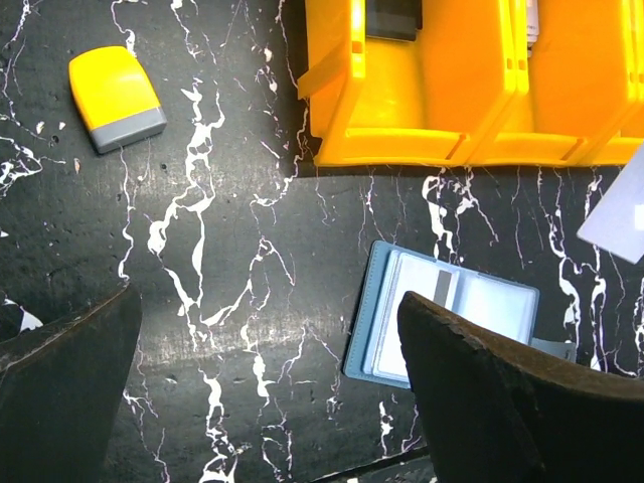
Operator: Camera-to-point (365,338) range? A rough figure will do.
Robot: 326mm
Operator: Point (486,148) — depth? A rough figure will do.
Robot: 329mm
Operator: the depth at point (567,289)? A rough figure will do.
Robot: 433mm
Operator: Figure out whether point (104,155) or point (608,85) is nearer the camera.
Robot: Point (104,155)
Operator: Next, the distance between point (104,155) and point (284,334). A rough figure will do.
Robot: 166mm
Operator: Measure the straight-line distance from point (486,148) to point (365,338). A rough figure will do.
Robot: 164mm
